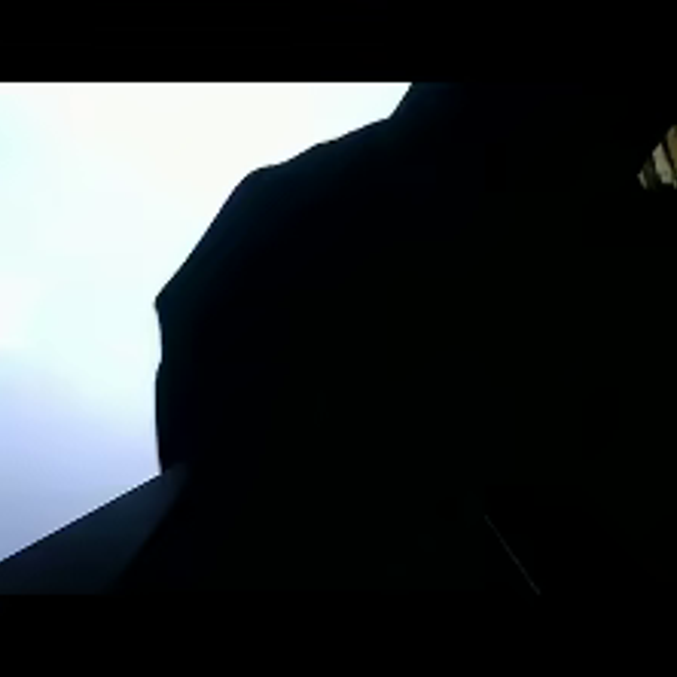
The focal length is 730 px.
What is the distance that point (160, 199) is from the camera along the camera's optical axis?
10.34 inches

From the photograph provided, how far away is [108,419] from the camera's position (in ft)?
0.904

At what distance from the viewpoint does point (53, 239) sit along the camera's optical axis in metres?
0.255

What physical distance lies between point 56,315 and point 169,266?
4.4 cm

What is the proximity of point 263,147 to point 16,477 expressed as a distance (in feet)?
0.503

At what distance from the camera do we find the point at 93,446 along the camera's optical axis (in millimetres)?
276

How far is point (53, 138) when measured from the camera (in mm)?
248

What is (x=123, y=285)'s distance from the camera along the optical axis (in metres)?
0.266

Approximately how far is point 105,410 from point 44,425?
0.023 m

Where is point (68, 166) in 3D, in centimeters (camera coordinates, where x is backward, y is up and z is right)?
(-25.2, 6.0, -9.3)

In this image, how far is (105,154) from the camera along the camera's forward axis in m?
0.254

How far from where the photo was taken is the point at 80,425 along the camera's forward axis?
0.273 metres

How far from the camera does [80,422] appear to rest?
27.3 cm

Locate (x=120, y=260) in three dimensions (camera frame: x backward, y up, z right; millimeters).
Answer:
(-264, 28, -79)

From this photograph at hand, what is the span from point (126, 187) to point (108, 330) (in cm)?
5.3

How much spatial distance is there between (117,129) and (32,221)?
4.4 centimetres

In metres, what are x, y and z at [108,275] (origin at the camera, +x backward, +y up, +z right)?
(-0.264, 0.023, -0.083)

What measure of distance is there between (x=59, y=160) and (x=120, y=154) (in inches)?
0.81
